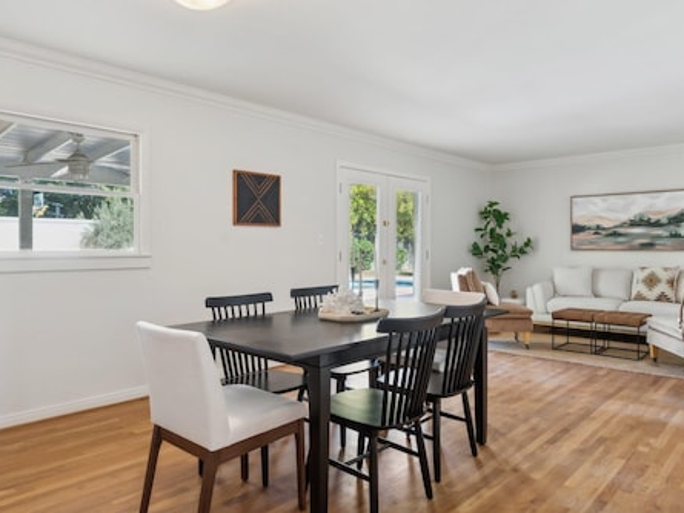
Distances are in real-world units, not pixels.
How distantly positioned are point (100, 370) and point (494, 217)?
6.28m

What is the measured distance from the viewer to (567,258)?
25.9ft

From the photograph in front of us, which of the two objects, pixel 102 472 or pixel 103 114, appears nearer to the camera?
pixel 102 472

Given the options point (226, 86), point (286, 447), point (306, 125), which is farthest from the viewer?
point (306, 125)

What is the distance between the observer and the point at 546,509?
8.05ft

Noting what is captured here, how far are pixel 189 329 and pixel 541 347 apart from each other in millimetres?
5011

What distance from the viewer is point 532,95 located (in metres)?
4.63

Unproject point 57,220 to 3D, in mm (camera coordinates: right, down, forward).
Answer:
(-2006, -255, 3464)

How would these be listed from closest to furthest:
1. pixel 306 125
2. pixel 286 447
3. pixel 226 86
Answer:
pixel 286 447
pixel 226 86
pixel 306 125

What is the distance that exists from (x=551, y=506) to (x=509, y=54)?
2.73 metres

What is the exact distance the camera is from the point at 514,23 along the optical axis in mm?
3109

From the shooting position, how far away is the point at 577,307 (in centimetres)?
676

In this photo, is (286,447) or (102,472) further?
(286,447)

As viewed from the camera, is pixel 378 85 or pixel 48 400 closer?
pixel 48 400

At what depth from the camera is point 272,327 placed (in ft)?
8.55

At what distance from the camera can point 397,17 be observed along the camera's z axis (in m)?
2.96

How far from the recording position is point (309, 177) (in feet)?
17.6

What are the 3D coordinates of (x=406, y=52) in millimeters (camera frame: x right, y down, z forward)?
(418, -1357, 3506)

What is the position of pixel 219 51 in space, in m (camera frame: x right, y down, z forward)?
(-0.82, -1.37, 3.37)

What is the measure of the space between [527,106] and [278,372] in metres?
3.52

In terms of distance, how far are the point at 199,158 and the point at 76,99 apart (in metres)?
1.09

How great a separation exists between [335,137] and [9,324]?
3707 millimetres

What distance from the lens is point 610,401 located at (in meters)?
4.21
